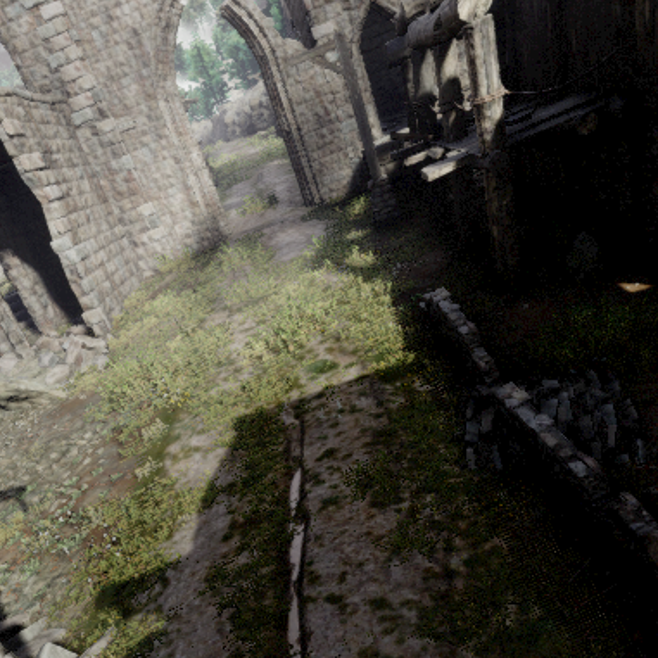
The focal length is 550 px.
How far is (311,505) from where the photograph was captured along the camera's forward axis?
6.48 metres

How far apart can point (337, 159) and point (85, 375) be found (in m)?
11.9

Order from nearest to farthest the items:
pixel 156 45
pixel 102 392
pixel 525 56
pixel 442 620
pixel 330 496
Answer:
pixel 442 620 < pixel 330 496 < pixel 102 392 < pixel 525 56 < pixel 156 45

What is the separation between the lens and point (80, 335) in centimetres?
1460

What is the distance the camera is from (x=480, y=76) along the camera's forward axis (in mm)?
8885

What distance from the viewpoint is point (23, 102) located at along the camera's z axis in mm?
15451

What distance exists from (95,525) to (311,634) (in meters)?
4.21

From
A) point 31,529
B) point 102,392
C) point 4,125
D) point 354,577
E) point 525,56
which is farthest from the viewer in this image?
point 4,125

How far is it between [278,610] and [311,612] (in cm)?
36

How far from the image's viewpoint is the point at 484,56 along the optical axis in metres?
8.76

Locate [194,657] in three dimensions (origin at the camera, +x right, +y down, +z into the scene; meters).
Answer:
(-1.30, 3.17, 4.93)

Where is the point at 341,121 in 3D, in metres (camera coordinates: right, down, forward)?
(0.34, -6.90, 19.83)

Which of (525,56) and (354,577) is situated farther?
(525,56)

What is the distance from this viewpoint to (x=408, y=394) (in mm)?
8068

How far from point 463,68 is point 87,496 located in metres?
18.0

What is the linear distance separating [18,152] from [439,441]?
1334cm

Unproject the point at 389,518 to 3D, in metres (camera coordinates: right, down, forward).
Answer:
(0.65, 2.08, 5.85)

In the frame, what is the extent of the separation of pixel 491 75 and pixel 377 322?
14.0ft

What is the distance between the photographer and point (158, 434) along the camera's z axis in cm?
929

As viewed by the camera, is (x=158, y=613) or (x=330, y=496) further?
(x=330, y=496)

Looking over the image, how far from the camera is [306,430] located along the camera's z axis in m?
7.97

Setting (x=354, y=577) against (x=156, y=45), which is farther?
(x=156, y=45)

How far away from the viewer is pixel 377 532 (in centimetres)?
572
